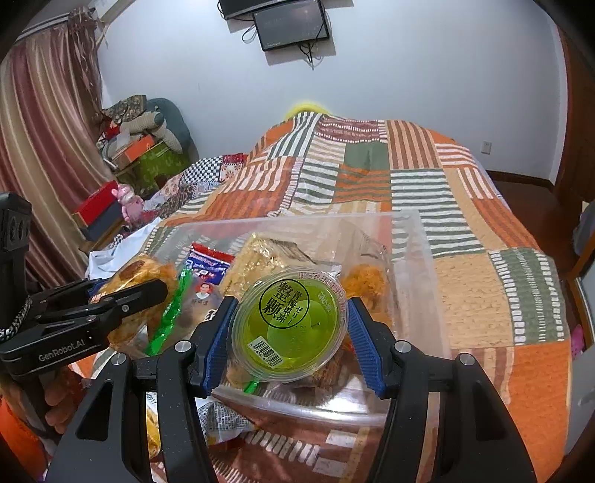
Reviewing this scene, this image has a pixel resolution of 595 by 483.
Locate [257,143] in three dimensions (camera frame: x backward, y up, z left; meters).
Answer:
(-0.740, 0.359, 0.115)

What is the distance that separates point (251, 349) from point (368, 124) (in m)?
0.68

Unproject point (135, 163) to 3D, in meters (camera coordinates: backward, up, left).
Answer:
(-1.206, 0.557, 1.039)

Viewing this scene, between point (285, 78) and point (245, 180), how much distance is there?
3.550 feet

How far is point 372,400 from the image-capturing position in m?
0.13

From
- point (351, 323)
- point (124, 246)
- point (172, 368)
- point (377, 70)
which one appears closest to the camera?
point (172, 368)

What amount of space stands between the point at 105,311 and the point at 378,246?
17.9 centimetres

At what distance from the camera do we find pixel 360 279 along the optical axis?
13.7cm

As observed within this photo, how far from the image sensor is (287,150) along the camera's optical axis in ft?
1.68

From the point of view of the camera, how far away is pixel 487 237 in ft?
0.71

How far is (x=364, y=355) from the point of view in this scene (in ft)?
0.27

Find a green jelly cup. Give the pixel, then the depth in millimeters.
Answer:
(288,323), 109 millimeters

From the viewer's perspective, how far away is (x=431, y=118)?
1075 millimetres

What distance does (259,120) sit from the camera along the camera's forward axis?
137.2 cm

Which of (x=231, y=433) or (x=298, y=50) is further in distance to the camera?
(x=298, y=50)

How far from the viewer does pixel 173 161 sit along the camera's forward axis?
4.712 feet

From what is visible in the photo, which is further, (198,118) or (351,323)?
(198,118)

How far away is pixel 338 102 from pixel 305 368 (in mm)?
1460
